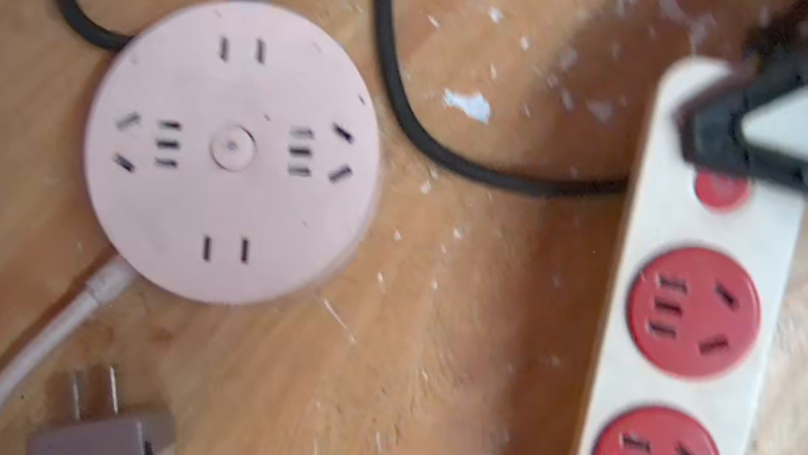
> Rotate the picture 90 degrees anticlockwise: which edge, top or bottom, is the pink round socket hub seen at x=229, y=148 now closer to?
[A] top [B] bottom
B
> Would it be wrong to deny that the pink round socket hub is to the left of the power strip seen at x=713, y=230, from the camera's perspective?
[A] no [B] yes
B
> Is the claim 'the power strip is not on the left side of the photo' correct?
[A] no [B] yes
B
